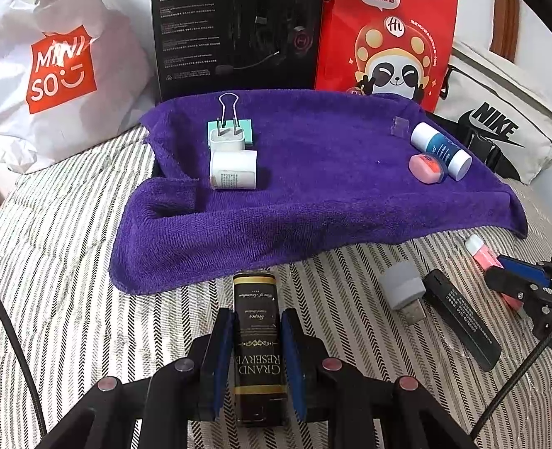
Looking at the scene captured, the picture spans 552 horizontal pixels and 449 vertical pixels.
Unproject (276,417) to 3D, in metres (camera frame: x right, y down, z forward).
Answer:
(0.002, 0.080, 0.084)

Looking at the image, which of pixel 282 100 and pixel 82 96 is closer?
pixel 82 96

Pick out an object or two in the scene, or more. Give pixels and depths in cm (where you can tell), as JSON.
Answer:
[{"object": "white plug", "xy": [225, 138], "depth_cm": 18.5}, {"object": "black box", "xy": [239, 25]}, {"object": "striped bedcover", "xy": [65, 295], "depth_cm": 11.8}, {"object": "white roll", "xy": [233, 168], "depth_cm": 16.4}, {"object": "black stick", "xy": [463, 320], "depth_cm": 11.4}, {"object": "blue-white bottle", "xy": [440, 148], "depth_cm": 23.4}]

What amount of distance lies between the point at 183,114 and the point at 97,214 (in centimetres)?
13.6

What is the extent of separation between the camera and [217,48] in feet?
0.827

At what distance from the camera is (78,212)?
167 millimetres

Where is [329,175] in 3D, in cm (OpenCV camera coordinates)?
(4.5, -4.1, 20.7)

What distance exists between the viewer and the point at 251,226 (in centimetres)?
12.2

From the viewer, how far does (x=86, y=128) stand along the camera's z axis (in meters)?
0.215

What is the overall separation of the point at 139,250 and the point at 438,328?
0.177 metres

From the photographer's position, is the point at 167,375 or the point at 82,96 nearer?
the point at 167,375

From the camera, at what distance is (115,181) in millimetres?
196

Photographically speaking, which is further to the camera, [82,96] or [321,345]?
[82,96]

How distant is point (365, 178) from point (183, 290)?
170 millimetres

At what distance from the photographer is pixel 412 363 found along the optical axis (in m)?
0.107

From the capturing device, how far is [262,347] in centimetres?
10.3

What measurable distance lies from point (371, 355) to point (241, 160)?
14.2 centimetres

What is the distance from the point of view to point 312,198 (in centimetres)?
18.4
